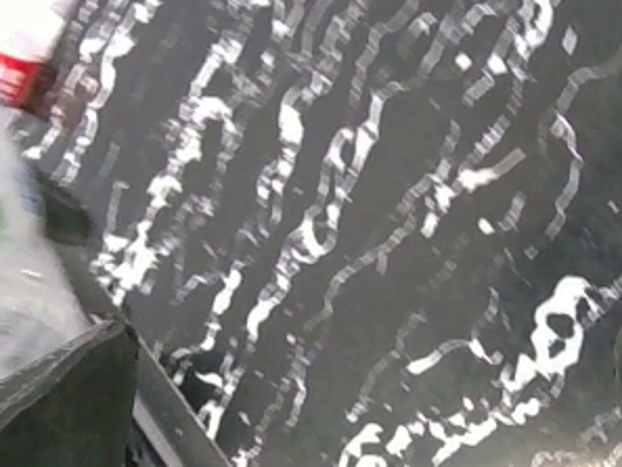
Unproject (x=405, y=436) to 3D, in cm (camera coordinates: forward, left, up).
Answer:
(39.3, -4.6, -9.8)

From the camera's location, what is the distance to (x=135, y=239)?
1.907 feet

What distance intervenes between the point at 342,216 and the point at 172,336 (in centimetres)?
15.0

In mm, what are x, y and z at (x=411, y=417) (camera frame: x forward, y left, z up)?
(393, -49, -89)

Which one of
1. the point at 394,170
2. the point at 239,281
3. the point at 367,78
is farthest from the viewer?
the point at 239,281

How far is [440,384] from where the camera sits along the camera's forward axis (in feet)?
1.266

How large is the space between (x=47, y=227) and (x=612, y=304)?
0.744ft

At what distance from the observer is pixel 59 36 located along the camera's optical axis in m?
0.726

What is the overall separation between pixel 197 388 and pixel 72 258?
18.3 cm

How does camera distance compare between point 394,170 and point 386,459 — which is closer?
point 386,459

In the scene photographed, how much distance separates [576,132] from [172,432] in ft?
0.993

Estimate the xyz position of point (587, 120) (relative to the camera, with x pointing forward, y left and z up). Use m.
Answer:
(0.362, -0.125, 0.051)

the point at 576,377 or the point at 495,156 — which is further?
the point at 495,156

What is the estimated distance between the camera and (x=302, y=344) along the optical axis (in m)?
0.453

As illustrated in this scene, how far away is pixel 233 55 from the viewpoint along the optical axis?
21.71 inches

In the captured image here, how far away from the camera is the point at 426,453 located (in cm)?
38.3

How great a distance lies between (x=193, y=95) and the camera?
1.875 feet

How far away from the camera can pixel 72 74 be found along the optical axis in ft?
2.275

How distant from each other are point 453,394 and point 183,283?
219mm

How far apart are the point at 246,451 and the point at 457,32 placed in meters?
0.257

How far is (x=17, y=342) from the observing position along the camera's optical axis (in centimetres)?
22.4

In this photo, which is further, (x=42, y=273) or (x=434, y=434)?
(x=434, y=434)

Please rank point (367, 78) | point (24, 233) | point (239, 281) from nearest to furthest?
point (24, 233), point (367, 78), point (239, 281)
